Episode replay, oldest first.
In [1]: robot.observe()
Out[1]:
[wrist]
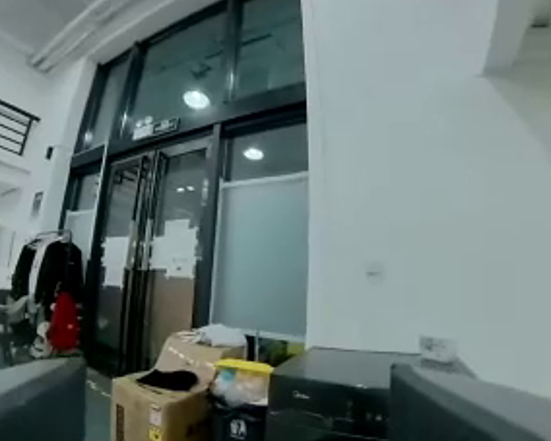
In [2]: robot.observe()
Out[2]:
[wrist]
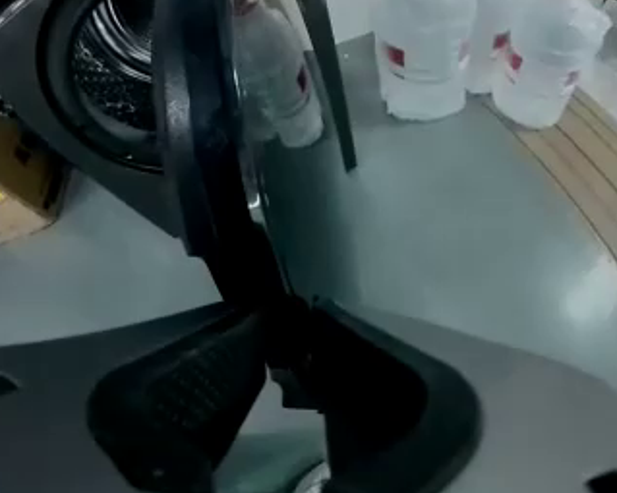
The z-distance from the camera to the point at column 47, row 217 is 1.01 metres.
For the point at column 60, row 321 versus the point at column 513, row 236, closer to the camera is the point at column 513, row 236.
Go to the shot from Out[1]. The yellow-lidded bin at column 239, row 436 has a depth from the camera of 1.27 metres.
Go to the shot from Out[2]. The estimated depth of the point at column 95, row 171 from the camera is 0.53 metres.
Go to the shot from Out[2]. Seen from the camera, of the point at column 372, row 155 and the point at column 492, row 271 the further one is the point at column 372, row 155.
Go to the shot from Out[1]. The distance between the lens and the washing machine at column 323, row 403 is 0.72 metres.
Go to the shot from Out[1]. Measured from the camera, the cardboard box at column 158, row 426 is 1.21 metres away.
